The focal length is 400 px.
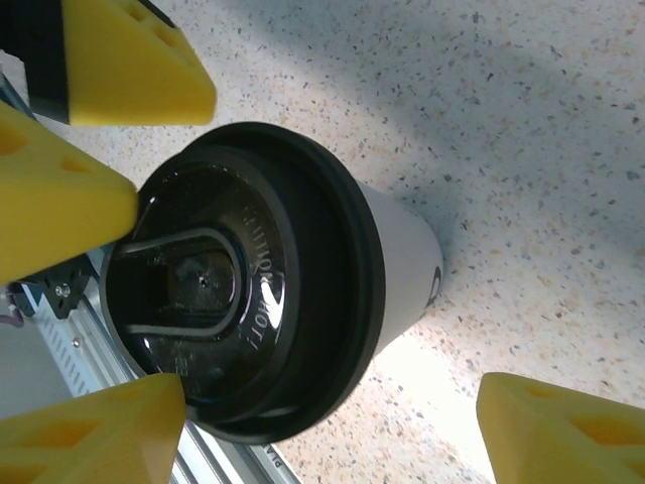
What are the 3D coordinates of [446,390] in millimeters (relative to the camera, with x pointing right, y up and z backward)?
(59, -69, -187)

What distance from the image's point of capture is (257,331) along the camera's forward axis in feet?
0.287

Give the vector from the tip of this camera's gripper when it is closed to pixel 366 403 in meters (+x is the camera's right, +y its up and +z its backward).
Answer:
(0.021, -0.050, -0.117)

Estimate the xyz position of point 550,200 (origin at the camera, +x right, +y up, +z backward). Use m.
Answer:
(0.095, 0.019, -0.165)

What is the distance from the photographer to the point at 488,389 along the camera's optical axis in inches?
3.43

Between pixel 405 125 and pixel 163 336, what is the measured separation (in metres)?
0.153

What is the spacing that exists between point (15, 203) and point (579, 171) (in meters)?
0.185

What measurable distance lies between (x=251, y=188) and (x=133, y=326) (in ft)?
0.179

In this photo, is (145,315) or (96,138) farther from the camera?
(96,138)

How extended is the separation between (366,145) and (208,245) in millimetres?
135

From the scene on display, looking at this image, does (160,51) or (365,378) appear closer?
(160,51)

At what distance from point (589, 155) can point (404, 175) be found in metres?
0.078

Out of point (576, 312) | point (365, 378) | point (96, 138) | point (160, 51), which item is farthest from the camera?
point (96, 138)

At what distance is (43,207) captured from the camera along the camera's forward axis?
0.258 feet

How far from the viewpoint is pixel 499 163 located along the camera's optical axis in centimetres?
17.6

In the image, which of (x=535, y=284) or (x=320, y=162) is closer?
(x=320, y=162)

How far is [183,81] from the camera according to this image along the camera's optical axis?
0.477 feet

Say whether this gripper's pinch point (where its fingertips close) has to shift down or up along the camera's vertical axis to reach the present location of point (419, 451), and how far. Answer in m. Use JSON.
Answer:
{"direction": "down", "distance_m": 0.067}

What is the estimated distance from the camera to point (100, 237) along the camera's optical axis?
0.093 metres

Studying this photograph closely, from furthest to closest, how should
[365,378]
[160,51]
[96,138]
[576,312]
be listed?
1. [96,138]
2. [365,378]
3. [576,312]
4. [160,51]

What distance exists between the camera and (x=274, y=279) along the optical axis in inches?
3.37

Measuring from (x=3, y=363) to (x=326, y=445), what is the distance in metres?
0.431

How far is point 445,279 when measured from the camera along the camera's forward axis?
18.8cm

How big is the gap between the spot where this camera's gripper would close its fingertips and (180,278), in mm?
50

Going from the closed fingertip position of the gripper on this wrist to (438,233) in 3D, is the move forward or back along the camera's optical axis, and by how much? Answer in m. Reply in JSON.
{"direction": "forward", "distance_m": 0.097}

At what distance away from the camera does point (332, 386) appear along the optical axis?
0.091 m

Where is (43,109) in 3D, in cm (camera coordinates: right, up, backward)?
(-11.1, 5.4, -15.4)
